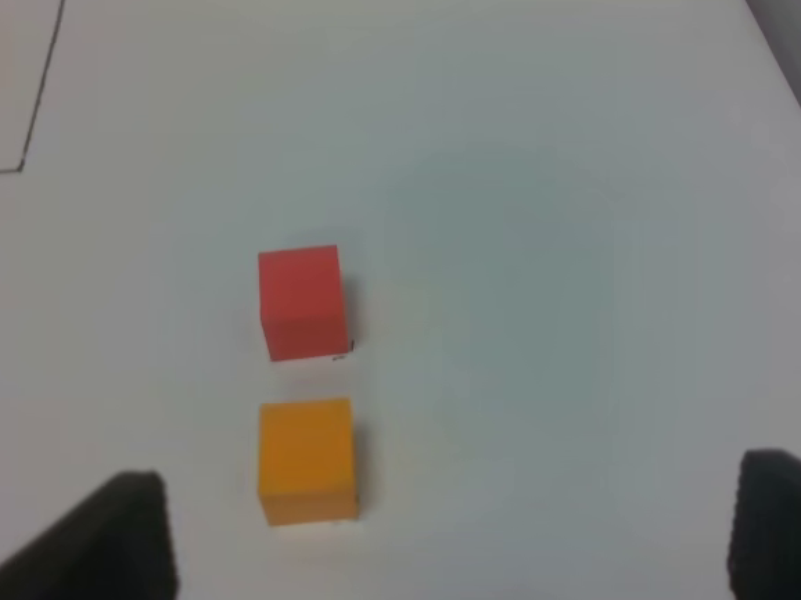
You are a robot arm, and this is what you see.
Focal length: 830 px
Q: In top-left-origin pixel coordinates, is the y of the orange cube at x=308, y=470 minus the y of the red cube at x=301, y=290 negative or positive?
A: Positive
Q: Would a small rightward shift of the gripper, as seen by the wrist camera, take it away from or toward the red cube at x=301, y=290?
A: Away from
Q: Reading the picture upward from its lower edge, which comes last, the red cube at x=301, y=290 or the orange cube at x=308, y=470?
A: The red cube
